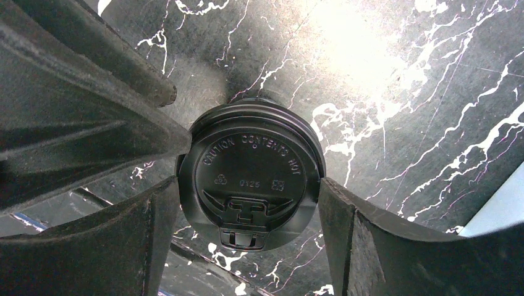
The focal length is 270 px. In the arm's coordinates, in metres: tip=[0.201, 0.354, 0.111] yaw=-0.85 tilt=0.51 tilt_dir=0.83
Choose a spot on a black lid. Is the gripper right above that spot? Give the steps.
Black lid: pixel (251, 172)
Spot straight below the gripper: (248, 182)
Offset right in the image ≈ 0.003 m
Offset up in the image ≈ 0.009 m
Image right, in the arm's axes = (cos(yaw), sin(yaw)) = (cos(-0.85), sin(-0.85)) = (0.660, -0.751)
Image up, in the arm's axes = (-sin(yaw), cos(yaw)) = (0.751, 0.660)
Move = offset right × image right + offset up × image up = 0.003 × (0.660, -0.751) + 0.009 × (0.751, 0.660) = (0.009, 0.004) m
Goal = tip + move = (0.201, 0.354) + (0.009, 0.004) = (0.210, 0.358) m
Length of the move = √(0.009² + 0.004²) = 0.010 m
Lined up (within 0.02 m)? 0.010 < 0.02, so yes
